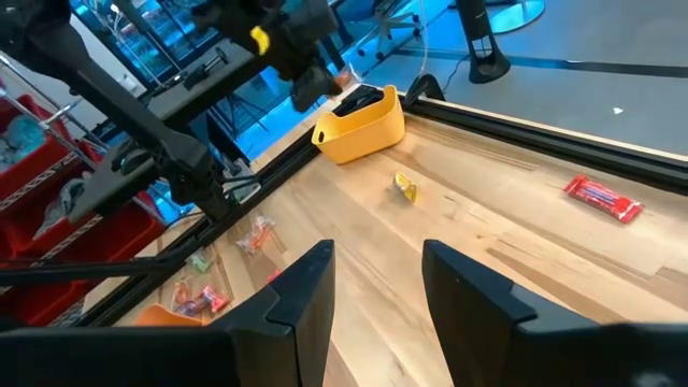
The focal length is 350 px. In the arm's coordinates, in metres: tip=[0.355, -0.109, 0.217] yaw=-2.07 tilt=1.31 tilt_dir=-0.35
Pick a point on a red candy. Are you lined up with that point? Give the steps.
Red candy: pixel (588, 191)
Where the gripper would land if lowered vertically: below the image
Error right in the image: about 0.134 m
Error up in the image: about 0.195 m
Image right, in the arm's axes = (cos(yaw), sin(yaw)) = (cos(-2.07), sin(-2.07)) = (-0.479, -0.878)
Image up, in the arm's axes = (-sin(yaw), cos(yaw)) = (0.878, -0.479)
Move = error right * image right + error up * image up = 0.134 * (-0.479, -0.878) + 0.195 * (0.878, -0.479) = (0.107, -0.211) m
New position = tip + move = (0.355, -0.109) + (0.107, -0.211) = (0.462, -0.320) m
Length of the move = sqrt(0.107^2 + (-0.211)^2) = 0.237 m
Lined up (within 0.02 m)? 0.237 >= 0.02, so no
